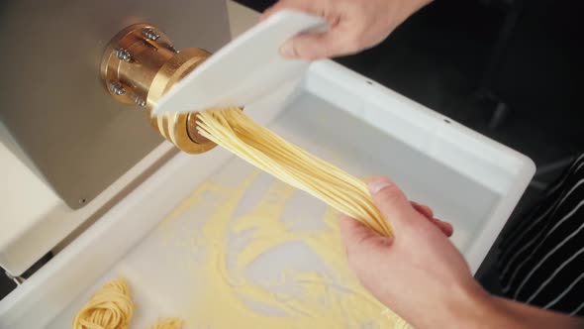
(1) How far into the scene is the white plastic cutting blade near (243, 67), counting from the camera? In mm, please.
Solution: Around 569 millimetres.
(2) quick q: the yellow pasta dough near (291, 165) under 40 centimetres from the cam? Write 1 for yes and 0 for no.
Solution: 0
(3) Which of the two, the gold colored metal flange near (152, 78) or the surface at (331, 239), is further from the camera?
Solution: That would be the surface at (331, 239).
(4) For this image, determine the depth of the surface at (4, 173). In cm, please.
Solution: About 70.9 centimetres.
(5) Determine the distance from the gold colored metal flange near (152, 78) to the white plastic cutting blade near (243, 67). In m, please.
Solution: About 0.134 metres, straight-line.
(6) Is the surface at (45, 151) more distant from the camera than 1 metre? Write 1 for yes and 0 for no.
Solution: 0
